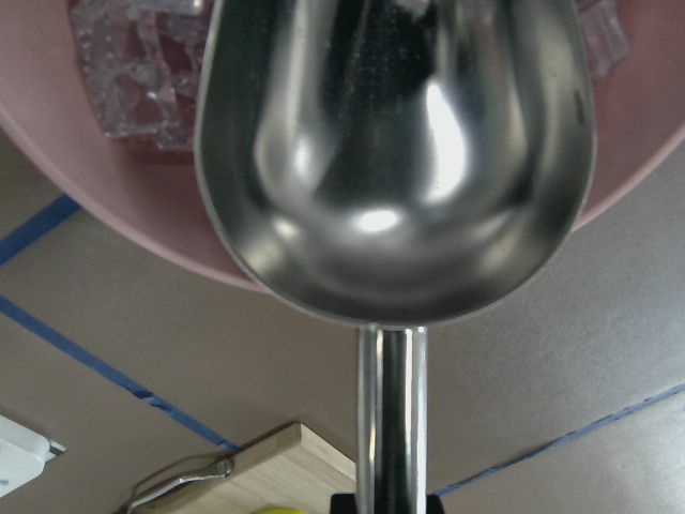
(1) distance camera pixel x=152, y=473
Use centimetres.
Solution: It's roughly 37.5 centimetres from the lens.
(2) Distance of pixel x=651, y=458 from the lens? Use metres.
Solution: Roughly 0.476 metres from the viewpoint.
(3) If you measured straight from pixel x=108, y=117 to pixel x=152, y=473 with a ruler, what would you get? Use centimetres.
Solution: About 32.1 centimetres.
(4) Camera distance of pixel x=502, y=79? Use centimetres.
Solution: Somewhere near 11.8 centimetres.
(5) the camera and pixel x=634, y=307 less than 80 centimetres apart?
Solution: yes
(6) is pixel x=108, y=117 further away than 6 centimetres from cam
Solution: yes
